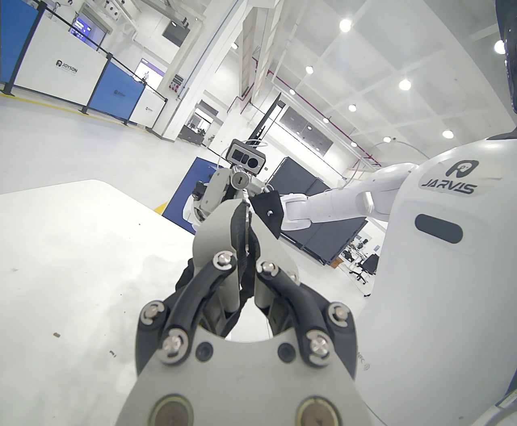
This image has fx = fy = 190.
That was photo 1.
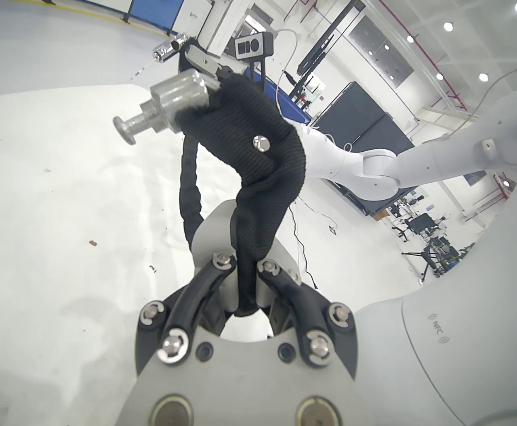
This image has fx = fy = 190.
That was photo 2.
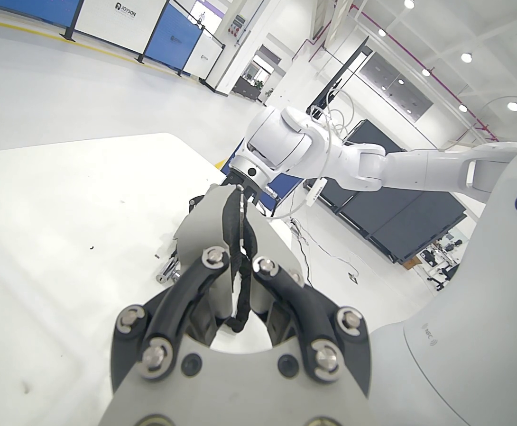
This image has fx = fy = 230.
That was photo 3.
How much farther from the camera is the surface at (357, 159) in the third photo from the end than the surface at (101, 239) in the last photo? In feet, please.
21.9 feet.
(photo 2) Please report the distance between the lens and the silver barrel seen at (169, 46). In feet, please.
About 0.8 feet.
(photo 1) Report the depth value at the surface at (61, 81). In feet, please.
About 8.6 feet.
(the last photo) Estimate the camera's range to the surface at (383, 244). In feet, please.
About 14.2 feet.
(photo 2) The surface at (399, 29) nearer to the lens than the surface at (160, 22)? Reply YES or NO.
NO.
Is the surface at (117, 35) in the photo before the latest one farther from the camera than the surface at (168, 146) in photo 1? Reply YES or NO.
NO.
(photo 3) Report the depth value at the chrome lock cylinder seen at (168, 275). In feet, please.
About 1.2 feet.
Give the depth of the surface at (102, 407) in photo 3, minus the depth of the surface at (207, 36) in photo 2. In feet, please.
-13.3 feet.
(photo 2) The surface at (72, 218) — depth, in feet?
About 0.8 feet.
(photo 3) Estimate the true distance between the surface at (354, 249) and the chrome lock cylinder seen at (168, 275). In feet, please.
About 11.9 feet.
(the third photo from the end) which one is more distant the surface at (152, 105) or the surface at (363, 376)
The surface at (152, 105).
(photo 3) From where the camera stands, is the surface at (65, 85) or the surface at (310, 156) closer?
The surface at (310, 156).
